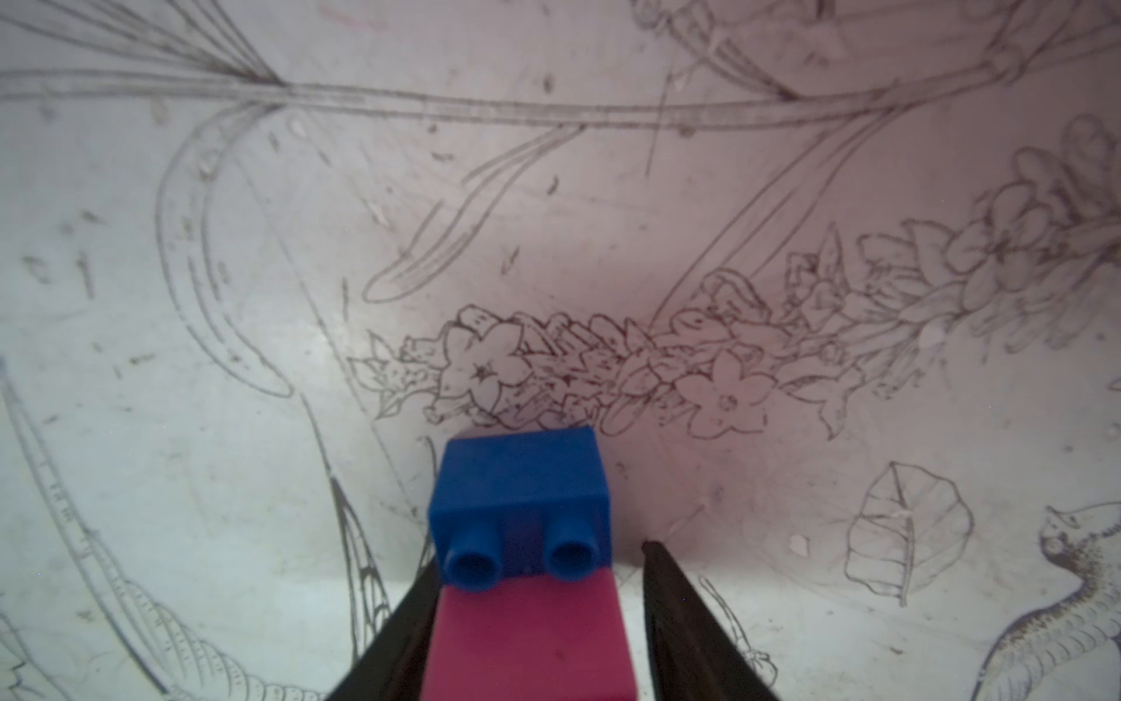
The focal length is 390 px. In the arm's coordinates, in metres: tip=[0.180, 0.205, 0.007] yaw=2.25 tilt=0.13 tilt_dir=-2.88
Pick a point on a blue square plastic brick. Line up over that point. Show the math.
Blue square plastic brick: at (504, 480)
Where the gripper would land: (553, 558)
Error right in the image ≈ -0.011 m
Error up in the image ≈ 0.033 m
Image right, in the arm's axes = (cos(yaw), sin(yaw)) = (cos(2.25), sin(2.25)) = (-0.628, 0.778)
Image up, in the arm's axes = (-sin(yaw), cos(yaw)) = (-0.778, -0.628)
Move = error right * image right + error up * image up = -0.011 * (-0.628, 0.778) + 0.033 * (-0.778, -0.628) = (-0.019, -0.029) m
Target = tip + move = (0.180, 0.205) + (-0.019, -0.029) = (0.161, 0.176) m
Length of the move = sqrt((-0.019)^2 + (-0.029)^2) = 0.035 m
Already lined up (within 0.02 m)? 0.035 >= 0.02, so no
